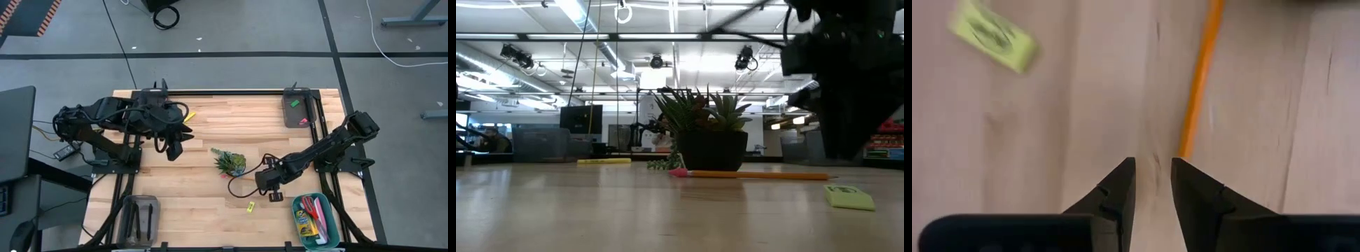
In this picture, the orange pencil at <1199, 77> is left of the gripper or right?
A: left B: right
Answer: B
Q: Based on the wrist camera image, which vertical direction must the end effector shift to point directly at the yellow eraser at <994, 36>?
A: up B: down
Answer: A
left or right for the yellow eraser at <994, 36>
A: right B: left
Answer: B
